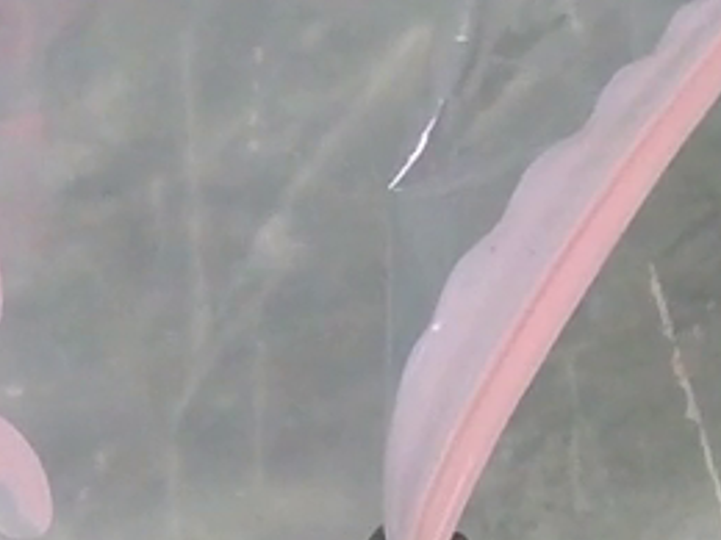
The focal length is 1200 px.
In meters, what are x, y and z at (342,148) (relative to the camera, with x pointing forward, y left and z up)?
(0.391, 0.005, 0.038)

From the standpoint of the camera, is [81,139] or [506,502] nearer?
[506,502]

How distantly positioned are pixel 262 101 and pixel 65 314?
0.098m

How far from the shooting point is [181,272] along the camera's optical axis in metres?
0.404

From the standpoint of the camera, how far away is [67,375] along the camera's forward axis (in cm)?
41.3

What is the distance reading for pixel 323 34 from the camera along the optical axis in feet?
1.301

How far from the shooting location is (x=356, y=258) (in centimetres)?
38.6

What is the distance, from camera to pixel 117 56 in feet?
1.371

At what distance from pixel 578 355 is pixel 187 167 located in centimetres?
14.2

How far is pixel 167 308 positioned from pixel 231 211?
3.9cm

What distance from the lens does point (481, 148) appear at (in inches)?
14.82

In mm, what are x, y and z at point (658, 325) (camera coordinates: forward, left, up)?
(365, -93, -17)

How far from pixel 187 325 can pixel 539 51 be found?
0.143 m

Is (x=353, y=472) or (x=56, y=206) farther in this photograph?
(x=56, y=206)

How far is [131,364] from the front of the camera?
40.6 centimetres

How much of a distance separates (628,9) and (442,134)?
0.068 m

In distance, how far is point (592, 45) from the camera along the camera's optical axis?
36.8 cm

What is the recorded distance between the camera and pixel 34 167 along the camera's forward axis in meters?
0.423

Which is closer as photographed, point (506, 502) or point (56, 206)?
point (506, 502)

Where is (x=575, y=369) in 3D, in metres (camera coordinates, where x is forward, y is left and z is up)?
(0.370, -0.068, -0.031)
